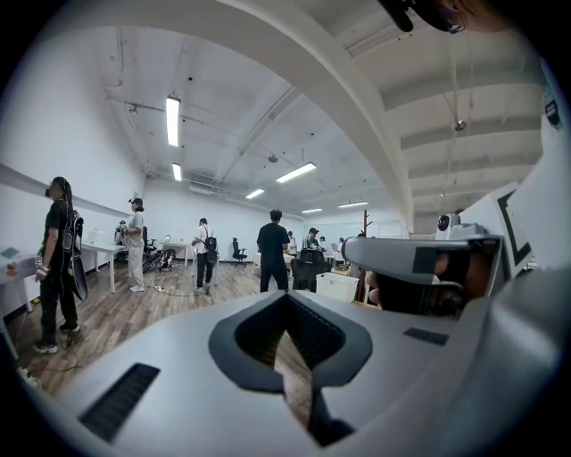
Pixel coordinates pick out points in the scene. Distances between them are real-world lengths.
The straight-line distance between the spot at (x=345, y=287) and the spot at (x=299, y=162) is 12 feet.
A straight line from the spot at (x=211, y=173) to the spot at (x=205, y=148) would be 5 feet long.
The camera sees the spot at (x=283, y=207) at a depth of 21 feet.
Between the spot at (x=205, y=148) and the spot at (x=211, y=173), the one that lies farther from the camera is the spot at (x=211, y=173).
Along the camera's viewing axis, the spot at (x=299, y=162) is 12 feet out.
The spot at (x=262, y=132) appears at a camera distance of 8 feet.
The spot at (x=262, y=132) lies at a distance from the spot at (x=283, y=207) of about 14 feet.
